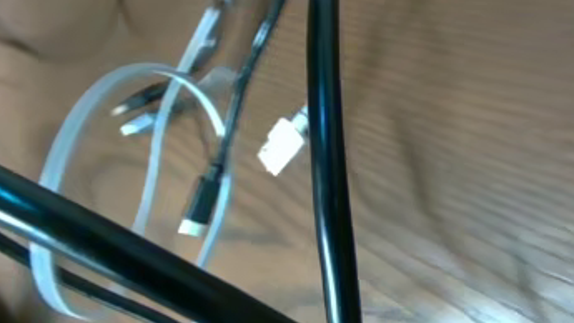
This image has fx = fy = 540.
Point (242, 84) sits 29.5 cm from the camera.
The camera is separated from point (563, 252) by 16.7 cm.
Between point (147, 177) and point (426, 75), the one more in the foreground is point (426, 75).
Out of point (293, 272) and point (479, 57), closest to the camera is point (479, 57).
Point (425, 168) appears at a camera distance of 20.9 cm.
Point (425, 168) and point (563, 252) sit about 6.2 cm from each other.
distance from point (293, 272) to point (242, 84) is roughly 10.5 cm
